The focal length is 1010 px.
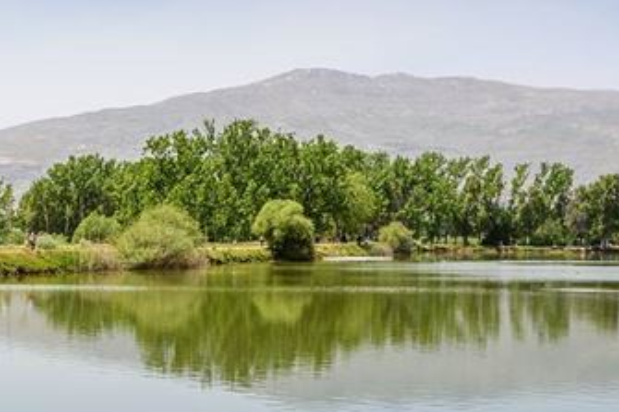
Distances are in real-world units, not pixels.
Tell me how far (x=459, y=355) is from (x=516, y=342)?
399cm

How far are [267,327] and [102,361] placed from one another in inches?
356

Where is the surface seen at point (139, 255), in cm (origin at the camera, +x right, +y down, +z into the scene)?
(-1258, 371, 7414)

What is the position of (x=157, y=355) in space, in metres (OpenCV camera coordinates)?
(-3.82, 3.79, 25.22)

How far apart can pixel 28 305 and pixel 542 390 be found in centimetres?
2530

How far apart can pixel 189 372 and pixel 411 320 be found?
47.3 feet

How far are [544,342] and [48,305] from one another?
20.4 meters

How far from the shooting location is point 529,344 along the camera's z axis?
29.4 metres

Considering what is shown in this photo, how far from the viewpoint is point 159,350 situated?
26340 millimetres

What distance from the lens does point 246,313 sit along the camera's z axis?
1497 inches

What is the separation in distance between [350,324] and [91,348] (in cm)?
993

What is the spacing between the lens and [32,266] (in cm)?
6472

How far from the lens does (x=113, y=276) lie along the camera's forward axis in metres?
66.8

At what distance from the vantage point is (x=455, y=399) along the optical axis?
64.5ft

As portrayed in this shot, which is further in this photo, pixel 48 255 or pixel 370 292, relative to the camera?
pixel 48 255

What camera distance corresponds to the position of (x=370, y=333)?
30787 millimetres

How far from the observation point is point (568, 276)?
73.7 metres

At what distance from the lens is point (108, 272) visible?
71.1 meters

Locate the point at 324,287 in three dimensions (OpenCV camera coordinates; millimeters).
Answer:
(742, 4387, 54591)
